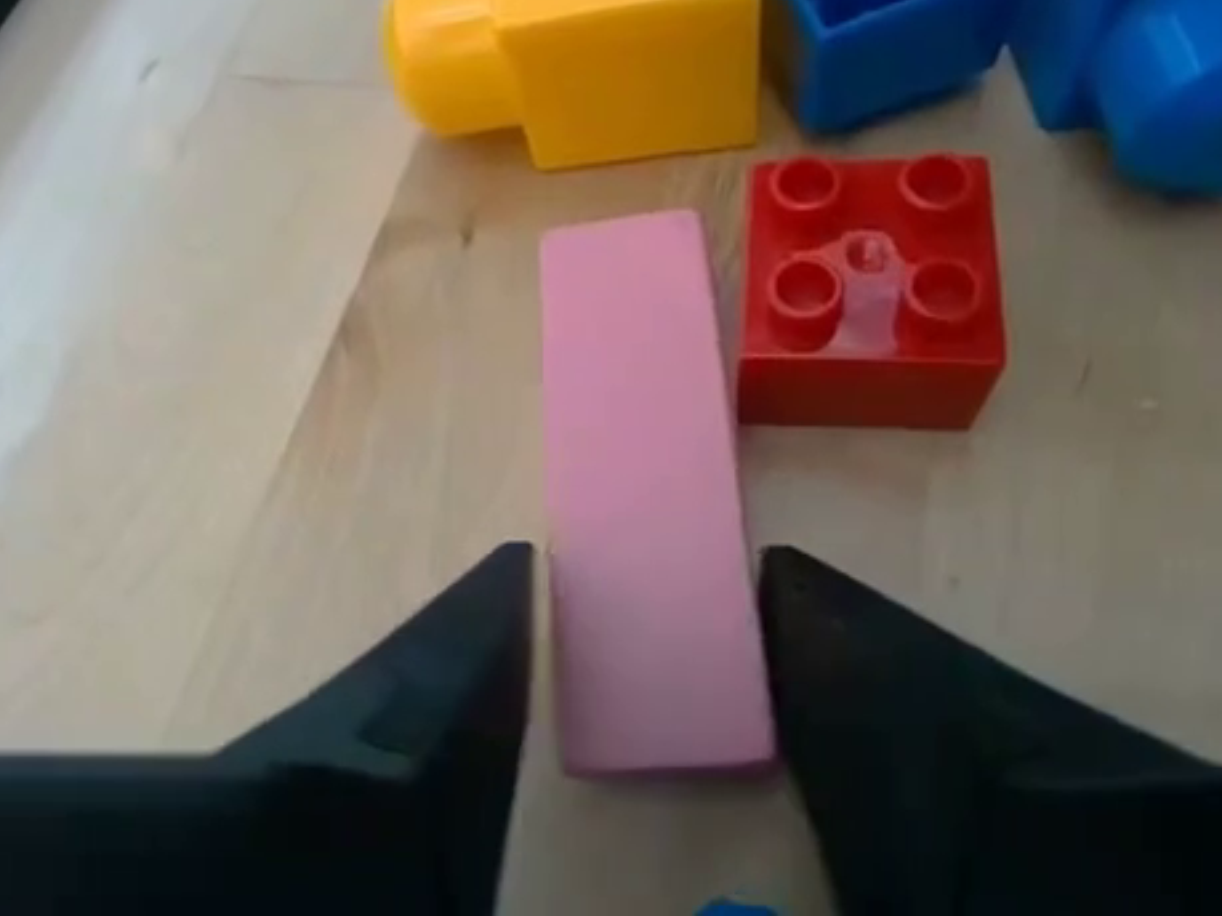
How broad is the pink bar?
~23 mm
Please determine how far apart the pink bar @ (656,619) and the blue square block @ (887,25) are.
~90 mm
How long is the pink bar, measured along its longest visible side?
~73 mm
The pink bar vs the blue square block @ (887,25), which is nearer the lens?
the pink bar
